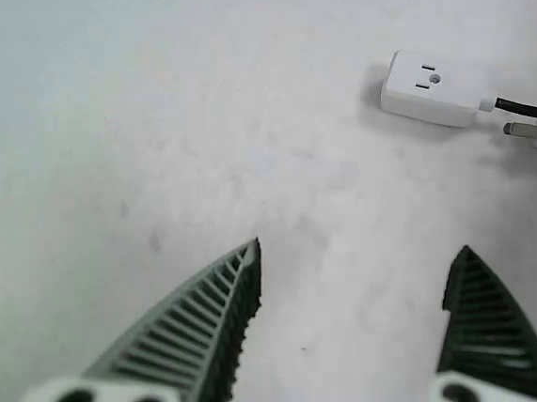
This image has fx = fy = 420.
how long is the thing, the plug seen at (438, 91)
Best guess, 0.055 m.
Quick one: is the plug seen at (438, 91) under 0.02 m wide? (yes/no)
no
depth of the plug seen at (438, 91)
0.216 m.
